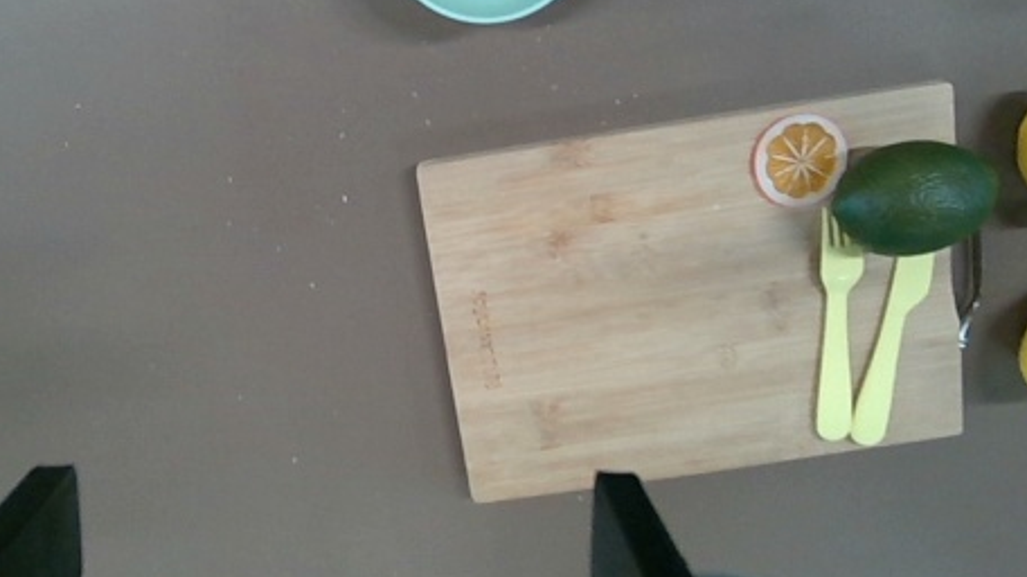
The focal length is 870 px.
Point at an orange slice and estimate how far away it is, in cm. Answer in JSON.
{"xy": [798, 158], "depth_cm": 52.9}
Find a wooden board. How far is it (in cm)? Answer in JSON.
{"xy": [629, 300], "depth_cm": 55.6}
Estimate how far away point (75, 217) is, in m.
0.570
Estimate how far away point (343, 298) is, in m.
0.576
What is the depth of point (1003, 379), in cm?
57.3
